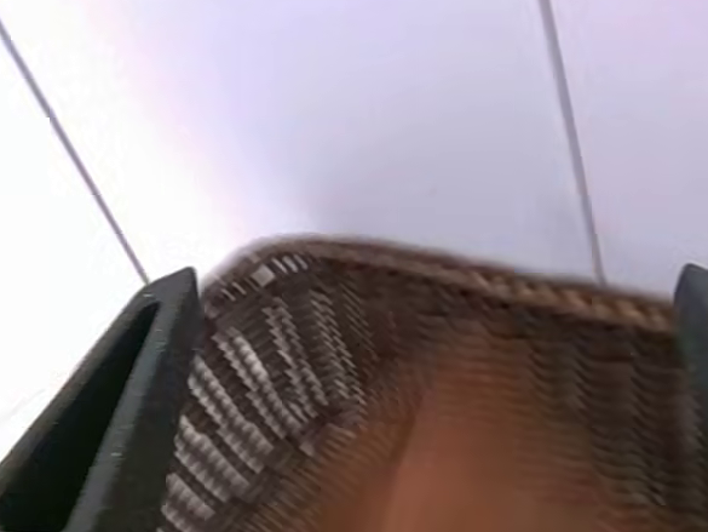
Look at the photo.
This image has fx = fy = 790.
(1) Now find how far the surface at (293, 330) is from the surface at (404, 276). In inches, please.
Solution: 3.2 in
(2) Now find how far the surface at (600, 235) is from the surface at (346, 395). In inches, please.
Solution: 6.8 in
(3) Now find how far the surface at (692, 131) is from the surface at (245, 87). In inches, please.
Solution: 8.2 in
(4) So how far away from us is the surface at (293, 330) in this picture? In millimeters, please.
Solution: 389 mm
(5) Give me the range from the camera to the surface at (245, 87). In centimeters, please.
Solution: 36.6 cm
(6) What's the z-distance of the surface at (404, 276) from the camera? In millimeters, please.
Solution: 334 mm
